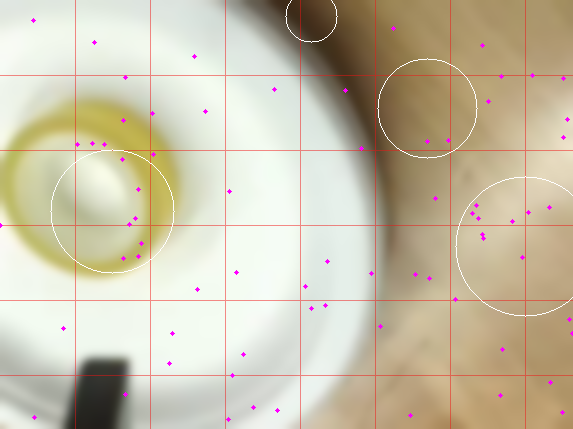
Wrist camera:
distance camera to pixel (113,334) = 0.290 m
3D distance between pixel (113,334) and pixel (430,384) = 0.091 m
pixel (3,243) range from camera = 0.285 m
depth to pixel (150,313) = 0.283 m
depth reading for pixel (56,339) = 0.295 m
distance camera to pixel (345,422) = 0.297 m
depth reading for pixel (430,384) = 0.285 m
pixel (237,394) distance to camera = 0.278 m
